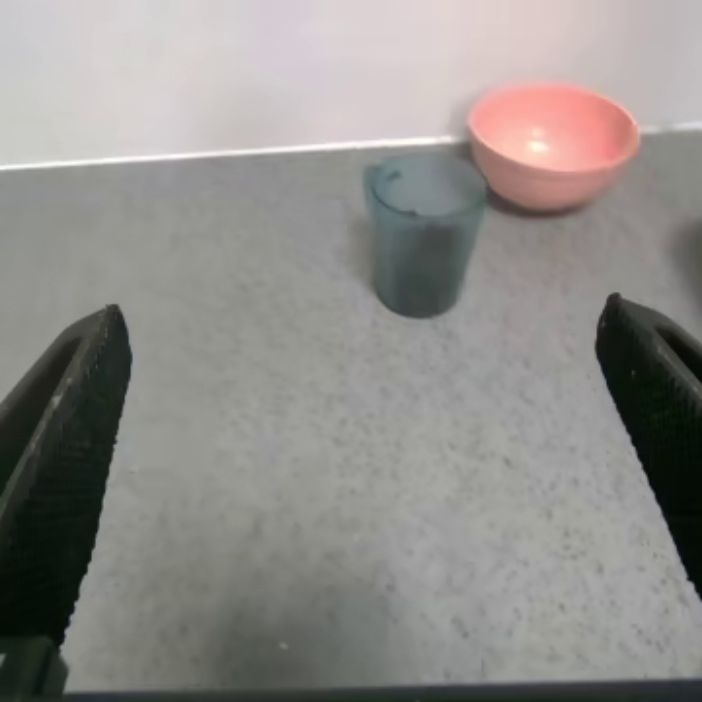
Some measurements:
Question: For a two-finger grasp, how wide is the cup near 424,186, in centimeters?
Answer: 7.2 centimeters

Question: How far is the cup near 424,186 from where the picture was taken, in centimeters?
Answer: 49.5 centimeters

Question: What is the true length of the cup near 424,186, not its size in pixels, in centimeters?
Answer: 12.6 centimeters

